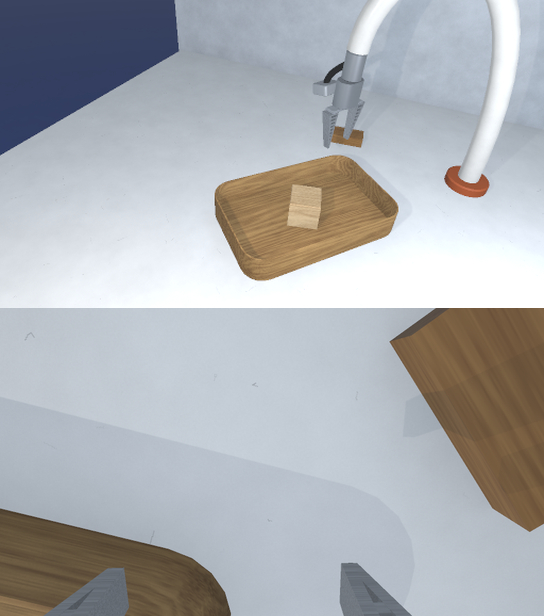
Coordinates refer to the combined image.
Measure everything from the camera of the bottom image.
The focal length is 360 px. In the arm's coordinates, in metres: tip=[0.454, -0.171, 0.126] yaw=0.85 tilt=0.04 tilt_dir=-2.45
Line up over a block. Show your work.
Block: at (487, 397)
Going straight down, the gripper lands at: (249, 509)
Offset right in the image ≈ 0.086 m
Offset up in the image ≈ 0.050 m
Image right, in the arm's axes = (cos(yaw), sin(yaw)) = (cos(0.85), sin(0.85)) = (0.660, 0.751)
Image up, in the arm's axes = (-sin(yaw), cos(yaw)) = (-0.751, 0.660)
Move = offset right × image right + offset up × image up = 0.086 × (0.660, 0.751) + 0.050 × (-0.751, 0.660) = (0.019, 0.098) m
Goal = tip + move = (0.454, -0.171) + (0.019, 0.098) = (0.473, -0.073) m
Distance to move = √(0.019² + 0.098²) = 0.100 m
Already lined up (within 0.02 m)? 0.100 ≥ 0.02, so no
